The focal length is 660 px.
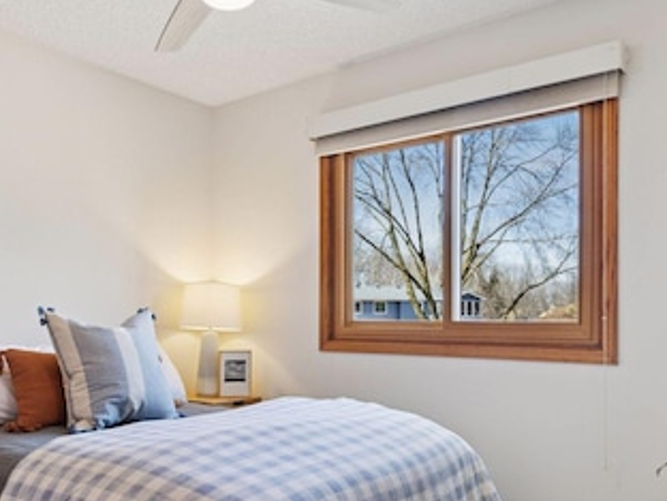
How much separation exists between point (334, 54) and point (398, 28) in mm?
383

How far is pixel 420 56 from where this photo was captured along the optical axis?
3.34 m

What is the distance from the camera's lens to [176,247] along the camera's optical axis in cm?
382

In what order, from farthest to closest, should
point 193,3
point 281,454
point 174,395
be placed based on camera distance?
1. point 174,395
2. point 193,3
3. point 281,454

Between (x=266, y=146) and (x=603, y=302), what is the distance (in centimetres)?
201

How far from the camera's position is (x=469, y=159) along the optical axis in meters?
3.27

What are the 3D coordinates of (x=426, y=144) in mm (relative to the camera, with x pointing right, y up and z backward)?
(436, 506, -3390)

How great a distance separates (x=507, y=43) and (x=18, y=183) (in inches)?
90.6

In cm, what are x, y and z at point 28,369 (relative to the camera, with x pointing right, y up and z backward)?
(-117, -45, -237)

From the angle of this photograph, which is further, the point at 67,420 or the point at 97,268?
the point at 97,268

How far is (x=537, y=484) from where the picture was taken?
2824mm

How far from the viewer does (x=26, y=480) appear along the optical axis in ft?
5.67

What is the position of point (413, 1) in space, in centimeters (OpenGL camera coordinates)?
(31, 102, -291)

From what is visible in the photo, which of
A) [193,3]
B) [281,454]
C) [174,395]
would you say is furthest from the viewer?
[174,395]

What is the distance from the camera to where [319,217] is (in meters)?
3.59

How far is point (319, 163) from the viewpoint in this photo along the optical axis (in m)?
3.62

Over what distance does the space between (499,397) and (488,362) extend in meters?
0.16

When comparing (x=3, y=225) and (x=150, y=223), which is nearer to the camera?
(x=3, y=225)

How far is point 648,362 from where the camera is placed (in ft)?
8.66

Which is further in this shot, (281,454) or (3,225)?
(3,225)

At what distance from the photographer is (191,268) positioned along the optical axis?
3.91 m

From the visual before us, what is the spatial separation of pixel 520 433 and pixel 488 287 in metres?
0.67

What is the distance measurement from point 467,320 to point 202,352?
143 cm
